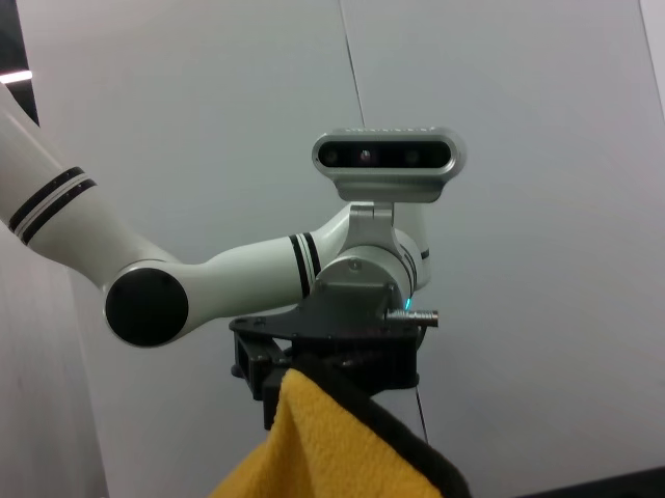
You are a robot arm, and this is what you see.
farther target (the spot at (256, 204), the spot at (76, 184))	spot at (256, 204)
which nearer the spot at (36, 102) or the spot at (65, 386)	spot at (36, 102)
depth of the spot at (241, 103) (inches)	31.2
